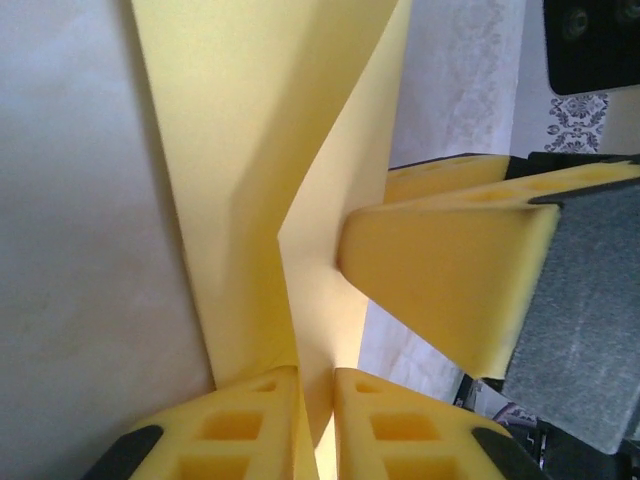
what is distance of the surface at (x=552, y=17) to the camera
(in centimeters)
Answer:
Approximately 12.9 centimeters.
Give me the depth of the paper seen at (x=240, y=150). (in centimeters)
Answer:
Approximately 7.9 centimeters.
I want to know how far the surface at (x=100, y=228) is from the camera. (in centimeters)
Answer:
Approximately 6.0 centimeters.
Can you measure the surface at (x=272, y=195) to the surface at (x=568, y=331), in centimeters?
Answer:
Approximately 6.3 centimeters.
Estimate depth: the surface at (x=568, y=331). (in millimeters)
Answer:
Approximately 70 millimeters.
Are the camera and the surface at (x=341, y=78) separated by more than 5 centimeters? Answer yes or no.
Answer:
Yes.
